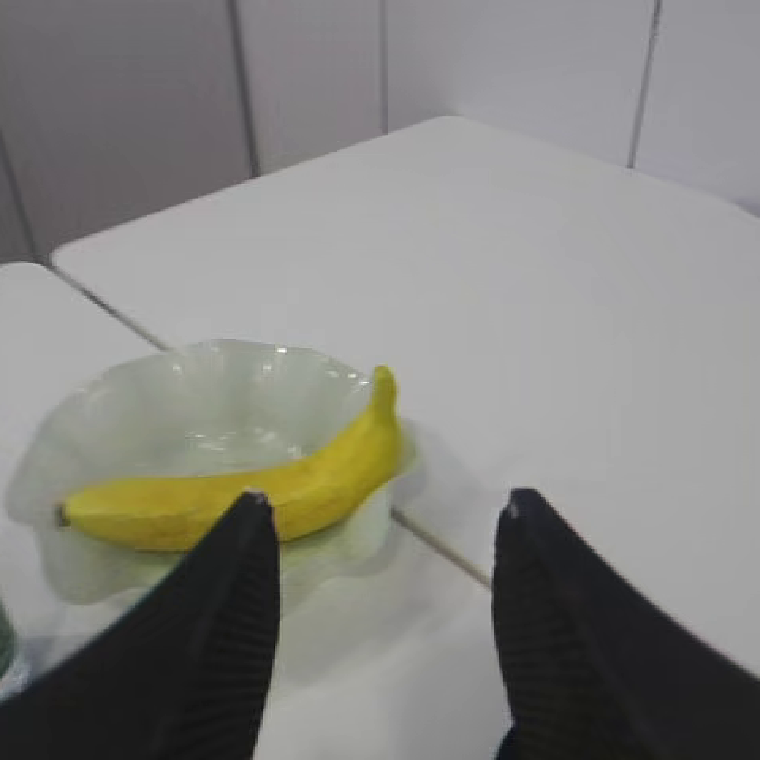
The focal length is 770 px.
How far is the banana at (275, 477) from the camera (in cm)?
42.0
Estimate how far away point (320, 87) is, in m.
1.287
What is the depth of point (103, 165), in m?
1.333
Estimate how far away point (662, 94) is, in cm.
85.6
